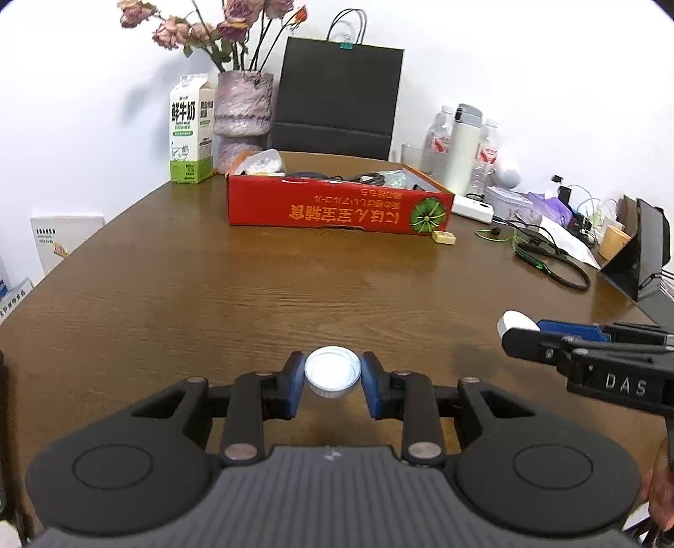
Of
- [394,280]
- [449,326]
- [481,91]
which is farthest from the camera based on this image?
[481,91]

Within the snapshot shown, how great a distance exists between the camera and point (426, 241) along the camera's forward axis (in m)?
0.454

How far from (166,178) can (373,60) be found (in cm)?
61.7

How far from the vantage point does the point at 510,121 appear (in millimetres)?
688

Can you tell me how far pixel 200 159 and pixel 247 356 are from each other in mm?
514

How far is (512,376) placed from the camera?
9.16 inches

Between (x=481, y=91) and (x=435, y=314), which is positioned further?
(x=481, y=91)

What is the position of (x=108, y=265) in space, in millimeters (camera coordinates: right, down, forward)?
(-266, -20, 301)

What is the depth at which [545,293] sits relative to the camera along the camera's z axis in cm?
37.0

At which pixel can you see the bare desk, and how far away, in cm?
(210,295), 28.1 cm

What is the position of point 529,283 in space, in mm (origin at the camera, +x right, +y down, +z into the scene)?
(277, 2, 389)

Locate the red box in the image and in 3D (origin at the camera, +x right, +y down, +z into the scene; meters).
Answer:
(337, 211), at (0.003, -0.098, 0.429)

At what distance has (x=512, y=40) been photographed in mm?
558

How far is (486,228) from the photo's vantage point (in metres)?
0.568

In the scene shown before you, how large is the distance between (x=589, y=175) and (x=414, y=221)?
32.63 inches

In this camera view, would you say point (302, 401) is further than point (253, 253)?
No

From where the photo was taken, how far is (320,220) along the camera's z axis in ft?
1.423

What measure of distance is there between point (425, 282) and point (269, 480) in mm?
324

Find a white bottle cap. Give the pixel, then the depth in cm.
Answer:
(332, 372), 14.2 cm

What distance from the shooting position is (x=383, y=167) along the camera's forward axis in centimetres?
62.2
